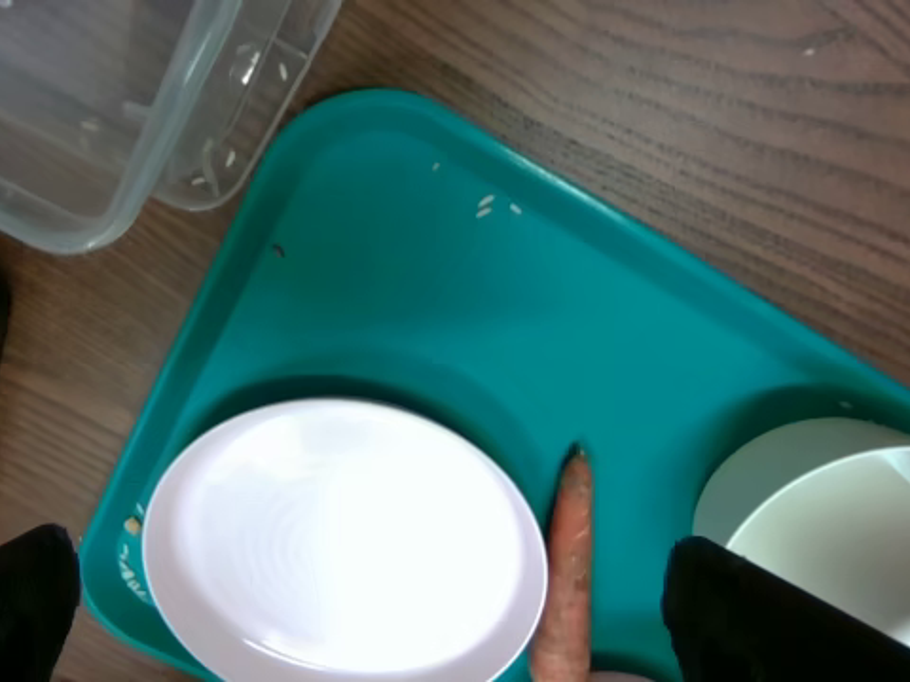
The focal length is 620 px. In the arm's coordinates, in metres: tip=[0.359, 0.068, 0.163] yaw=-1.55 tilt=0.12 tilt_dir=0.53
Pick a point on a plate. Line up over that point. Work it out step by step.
Plate: pixel (344, 542)
Going straight down, the gripper lands at: (396, 284)
Error right in the image ≈ -0.022 m
Error up in the image ≈ -0.128 m
Image right, in the arm's axes = (cos(yaw), sin(yaw)) = (cos(-1.55), sin(-1.55)) = (0.021, -1.000)
Image up, in the arm's axes = (-sin(yaw), cos(yaw)) = (1.000, 0.021)
Move = error right * image right + error up * image up = -0.022 * (0.021, -1.000) + (-0.128) * (1.000, 0.021) = (-0.128, 0.019) m
Target = tip + move = (0.359, 0.068) + (-0.128, 0.019) = (0.231, 0.087) m
Distance to move = sqrt((-0.128)^2 + 0.019^2) = 0.129 m
Lined up already (within 0.02 m)? 0.129 >= 0.02, so no
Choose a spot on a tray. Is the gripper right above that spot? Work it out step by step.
Tray: pixel (526, 321)
Going straight down, the gripper lands at: (396, 284)
Error right in the image ≈ 0.054 m
Error up in the image ≈ -0.013 m
Image right, in the arm's axes = (cos(yaw), sin(yaw)) = (cos(-1.55), sin(-1.55)) = (0.021, -1.000)
Image up, in the arm's axes = (-sin(yaw), cos(yaw)) = (1.000, 0.021)
Move = error right * image right + error up * image up = 0.054 * (0.021, -1.000) + (-0.013) * (1.000, 0.021) = (-0.012, -0.054) m
Target = tip + move = (0.359, 0.068) + (-0.012, -0.054) = (0.347, 0.014) m
Distance to move = sqrt((-0.012)^2 + (-0.054)^2) = 0.055 m
Lined up (within 0.02 m)? 0.055 >= 0.02, so no
